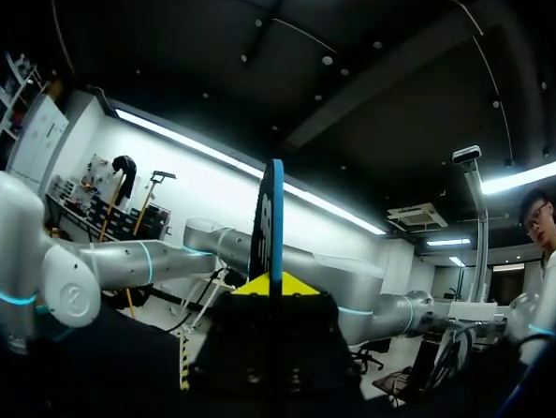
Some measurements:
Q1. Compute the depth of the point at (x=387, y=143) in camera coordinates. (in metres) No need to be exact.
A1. 2.6

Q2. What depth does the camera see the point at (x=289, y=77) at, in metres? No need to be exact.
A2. 2.1

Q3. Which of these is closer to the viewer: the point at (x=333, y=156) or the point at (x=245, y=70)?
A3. point at (x=245, y=70)

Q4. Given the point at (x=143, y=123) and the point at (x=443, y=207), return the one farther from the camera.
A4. point at (x=443, y=207)

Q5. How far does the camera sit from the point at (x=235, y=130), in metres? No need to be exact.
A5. 3.1

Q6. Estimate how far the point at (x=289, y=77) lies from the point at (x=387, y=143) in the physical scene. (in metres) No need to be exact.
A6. 1.7

